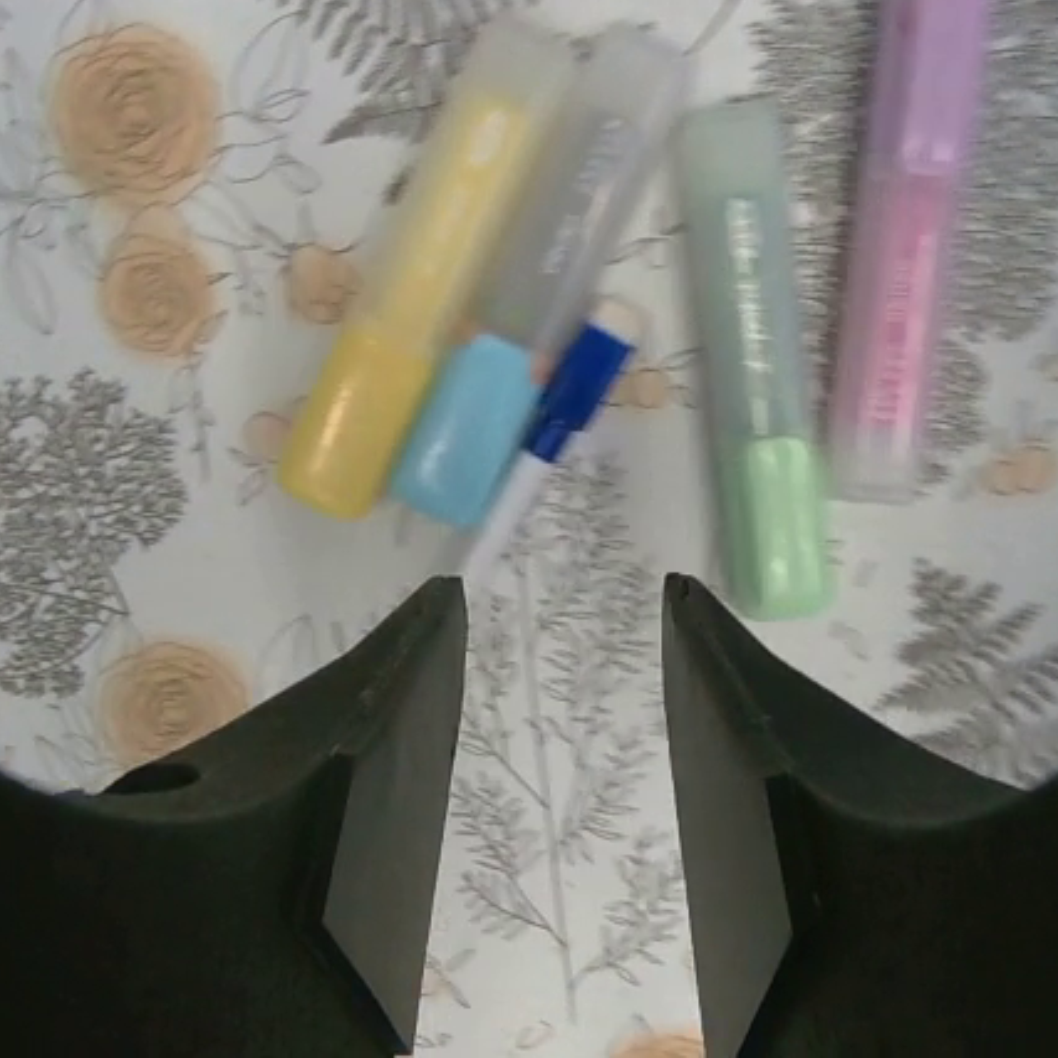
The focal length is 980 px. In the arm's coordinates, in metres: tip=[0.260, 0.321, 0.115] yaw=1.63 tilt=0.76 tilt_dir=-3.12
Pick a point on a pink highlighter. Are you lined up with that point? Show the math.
Pink highlighter: at (930, 6)
Spot straight below the gripper: (556, 511)
Offset right in the image ≈ 0.079 m
Offset up in the image ≈ 0.111 m
Image right, in the arm's axes = (cos(yaw), sin(yaw)) = (cos(1.63), sin(1.63)) = (-0.059, 0.998)
Image up, in the arm's axes = (-sin(yaw), cos(yaw)) = (-0.998, -0.059)
Move = offset right × image right + offset up × image up = 0.079 × (-0.059, 0.998) + 0.111 × (-0.998, -0.059) = (-0.115, 0.072) m
Goal = tip + move = (0.260, 0.321) + (-0.115, 0.072) = (0.145, 0.393) m
Distance to move = √((-0.115)² + 0.072²) = 0.136 m
Lined up (within 0.02 m)? 0.136 ≥ 0.02, so no
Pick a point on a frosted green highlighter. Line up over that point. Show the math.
Frosted green highlighter: at (732, 154)
Spot straight below the gripper: (556, 511)
Offset right in the image ≈ 0.039 m
Offset up in the image ≈ 0.081 m
Image right, in the arm's axes = (cos(yaw), sin(yaw)) = (cos(1.63), sin(1.63)) = (-0.059, 0.998)
Image up, in the arm's axes = (-sin(yaw), cos(yaw)) = (-0.998, -0.059)
Move = offset right × image right + offset up × image up = 0.039 × (-0.059, 0.998) + 0.081 × (-0.998, -0.059) = (-0.083, 0.034) m
Goal = tip + move = (0.260, 0.321) + (-0.083, 0.034) = (0.177, 0.355) m
Distance to move = √((-0.083)² + 0.034²) = 0.090 m
Lined up to begin with (within 0.02 m)? 0.090 ≥ 0.02, so no
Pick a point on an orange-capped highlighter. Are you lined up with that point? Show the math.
Orange-capped highlighter: at (484, 142)
Spot straight below the gripper: (556, 511)
Offset right in the image ≈ -0.015 m
Offset up in the image ≈ 0.083 m
Image right, in the arm's axes = (cos(yaw), sin(yaw)) = (cos(1.63), sin(1.63)) = (-0.059, 0.998)
Image up, in the arm's axes = (-sin(yaw), cos(yaw)) = (-0.998, -0.059)
Move = offset right × image right + offset up × image up = -0.015 × (-0.059, 0.998) + 0.083 × (-0.998, -0.059) = (-0.082, -0.020) m
Goal = tip + move = (0.260, 0.321) + (-0.082, -0.020) = (0.178, 0.301) m
Distance to move = √((-0.082)² + (-0.020)²) = 0.084 m
Lined up (within 0.02 m)? 0.084 ≥ 0.02, so no
